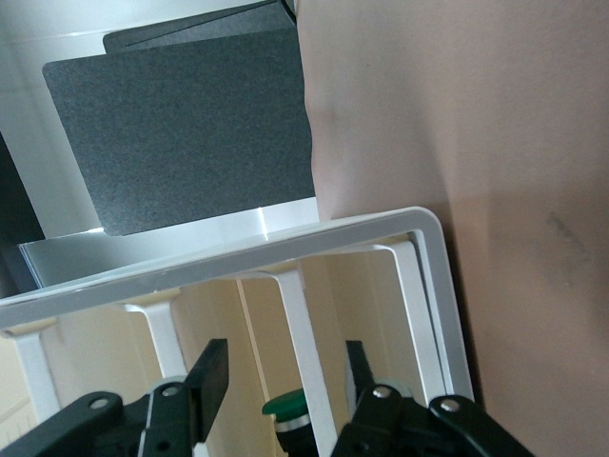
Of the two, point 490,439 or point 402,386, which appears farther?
point 402,386

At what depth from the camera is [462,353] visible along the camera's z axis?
20.5 cm

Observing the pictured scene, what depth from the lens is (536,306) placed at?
14.6 cm

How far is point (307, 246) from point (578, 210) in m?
0.113

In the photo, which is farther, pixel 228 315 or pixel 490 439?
pixel 228 315

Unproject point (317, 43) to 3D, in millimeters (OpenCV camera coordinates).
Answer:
(11, -214, 415)

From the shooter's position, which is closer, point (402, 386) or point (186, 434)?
point (186, 434)

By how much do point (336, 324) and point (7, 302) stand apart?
0.584 feet

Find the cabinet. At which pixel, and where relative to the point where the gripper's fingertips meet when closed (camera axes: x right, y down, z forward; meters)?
[285, 243], offset (0.000, -0.057, 0.021)

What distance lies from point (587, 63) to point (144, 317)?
0.718 feet

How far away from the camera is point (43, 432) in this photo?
0.094m

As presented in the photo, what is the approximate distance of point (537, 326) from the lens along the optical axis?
14.8cm

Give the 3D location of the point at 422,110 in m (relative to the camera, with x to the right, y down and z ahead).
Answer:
(0.065, -0.069, 0.207)

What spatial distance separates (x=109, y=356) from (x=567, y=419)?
0.734 feet

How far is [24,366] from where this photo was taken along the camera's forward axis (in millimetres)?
181

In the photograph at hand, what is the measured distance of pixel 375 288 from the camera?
0.229 m

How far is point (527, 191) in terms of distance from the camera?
5.44 inches

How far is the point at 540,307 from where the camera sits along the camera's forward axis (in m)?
0.144
